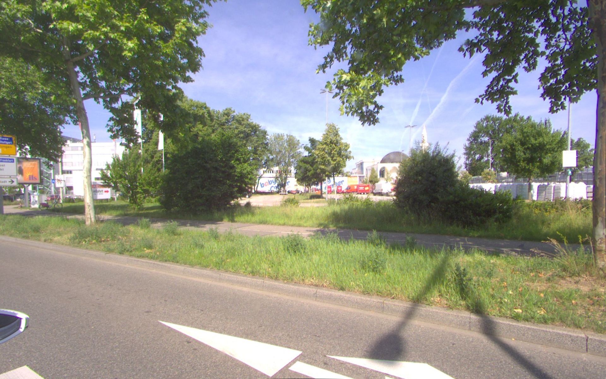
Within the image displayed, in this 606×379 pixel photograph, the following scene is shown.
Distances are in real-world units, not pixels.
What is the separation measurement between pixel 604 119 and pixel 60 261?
35.2 feet

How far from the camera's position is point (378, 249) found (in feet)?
22.3

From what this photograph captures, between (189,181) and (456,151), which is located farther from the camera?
(189,181)

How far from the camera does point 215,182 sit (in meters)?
19.2

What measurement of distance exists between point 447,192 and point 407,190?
158 centimetres

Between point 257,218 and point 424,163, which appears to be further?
point 257,218

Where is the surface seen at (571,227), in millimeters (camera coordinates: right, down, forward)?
(8349, 951, 9655)

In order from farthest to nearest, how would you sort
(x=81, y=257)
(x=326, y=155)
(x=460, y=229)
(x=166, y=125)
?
(x=326, y=155) → (x=166, y=125) → (x=460, y=229) → (x=81, y=257)

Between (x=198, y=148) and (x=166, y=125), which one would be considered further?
(x=198, y=148)

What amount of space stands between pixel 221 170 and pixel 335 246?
14.3 metres

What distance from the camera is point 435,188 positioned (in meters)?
12.8

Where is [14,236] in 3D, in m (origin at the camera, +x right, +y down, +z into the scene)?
(-10.42, 1.41, 11.19)

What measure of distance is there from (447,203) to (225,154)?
498 inches

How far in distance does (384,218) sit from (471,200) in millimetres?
3410

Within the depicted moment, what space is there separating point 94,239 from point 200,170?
933cm

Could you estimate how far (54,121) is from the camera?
20.1 meters

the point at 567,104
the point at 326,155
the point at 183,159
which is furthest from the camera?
the point at 326,155

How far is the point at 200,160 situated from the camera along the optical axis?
702 inches

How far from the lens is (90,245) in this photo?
8676mm

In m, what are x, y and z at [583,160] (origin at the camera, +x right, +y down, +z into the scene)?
(37.47, -4.51, 41.43)

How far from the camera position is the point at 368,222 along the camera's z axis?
13.4 m

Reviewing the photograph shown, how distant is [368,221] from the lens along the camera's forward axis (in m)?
13.7

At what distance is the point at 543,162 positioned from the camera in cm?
2828
